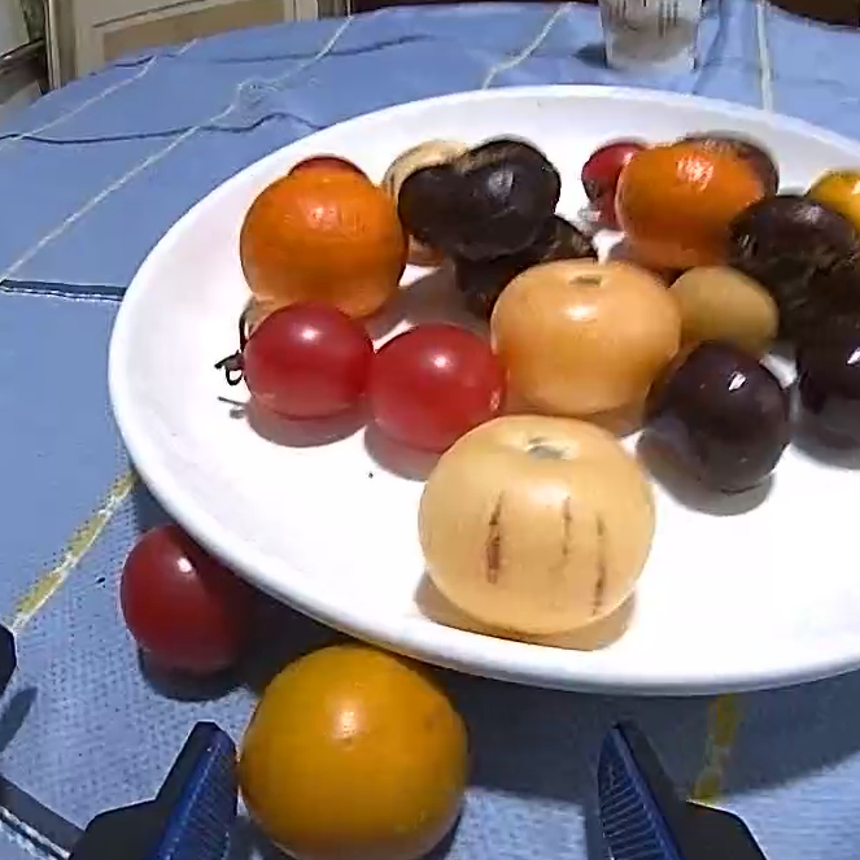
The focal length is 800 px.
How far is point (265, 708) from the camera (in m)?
0.12
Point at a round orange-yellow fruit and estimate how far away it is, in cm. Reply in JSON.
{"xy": [353, 776], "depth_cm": 11.2}
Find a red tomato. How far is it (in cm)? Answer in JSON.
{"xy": [180, 597], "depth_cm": 14.8}
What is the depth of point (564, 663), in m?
0.11
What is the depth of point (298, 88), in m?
0.43
